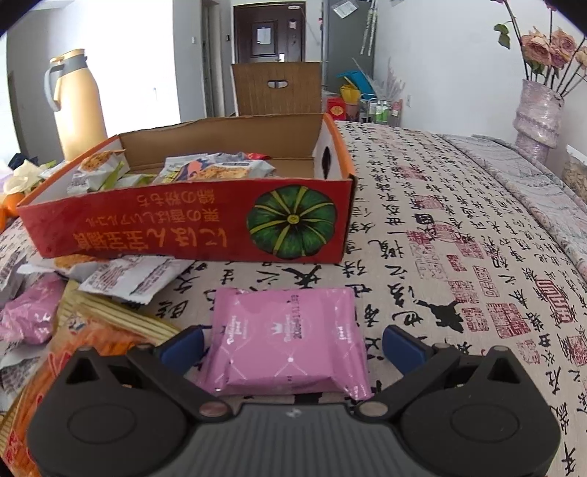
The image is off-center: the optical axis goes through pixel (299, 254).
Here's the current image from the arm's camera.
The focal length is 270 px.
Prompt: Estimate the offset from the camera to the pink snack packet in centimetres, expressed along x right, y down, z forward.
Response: -0.2, 3.6, 12.4

